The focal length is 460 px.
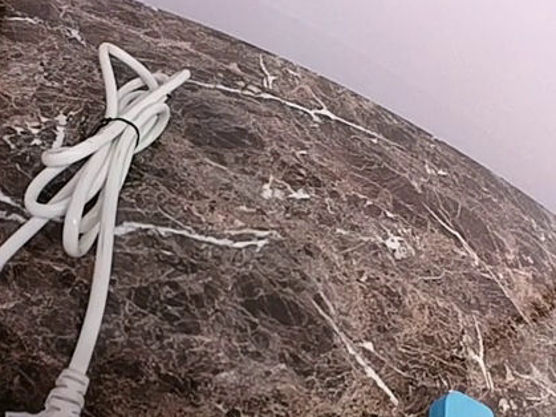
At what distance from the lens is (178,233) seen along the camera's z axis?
26.0 cm

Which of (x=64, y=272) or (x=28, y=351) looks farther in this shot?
(x=64, y=272)

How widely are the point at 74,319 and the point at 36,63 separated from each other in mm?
214

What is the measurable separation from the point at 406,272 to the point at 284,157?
0.437 feet

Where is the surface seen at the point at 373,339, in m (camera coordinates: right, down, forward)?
(0.063, 0.083, 0.283)

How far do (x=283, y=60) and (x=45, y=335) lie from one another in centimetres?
40.6

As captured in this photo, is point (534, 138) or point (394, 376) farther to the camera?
point (534, 138)

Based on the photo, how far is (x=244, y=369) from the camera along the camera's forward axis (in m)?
0.222

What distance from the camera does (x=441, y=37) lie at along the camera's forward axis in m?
0.526

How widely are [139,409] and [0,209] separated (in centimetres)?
12.8

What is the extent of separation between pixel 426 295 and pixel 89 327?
262 millimetres

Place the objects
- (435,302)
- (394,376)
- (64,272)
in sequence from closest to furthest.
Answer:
(64,272), (394,376), (435,302)

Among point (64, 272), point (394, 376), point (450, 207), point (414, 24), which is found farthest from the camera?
point (414, 24)

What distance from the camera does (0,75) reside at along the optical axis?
27.4cm

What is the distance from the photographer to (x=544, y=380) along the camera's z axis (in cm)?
36.3

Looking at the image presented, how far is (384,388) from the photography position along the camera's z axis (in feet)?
0.852

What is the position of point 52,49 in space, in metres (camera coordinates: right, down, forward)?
(-0.176, -0.132, 0.320)

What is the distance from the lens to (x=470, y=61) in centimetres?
54.9

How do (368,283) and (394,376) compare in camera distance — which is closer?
(394,376)

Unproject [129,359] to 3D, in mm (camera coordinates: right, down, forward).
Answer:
(-69, 70, 195)

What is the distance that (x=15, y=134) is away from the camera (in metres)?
0.247

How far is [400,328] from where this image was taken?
303mm

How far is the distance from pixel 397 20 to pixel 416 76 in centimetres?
8.3
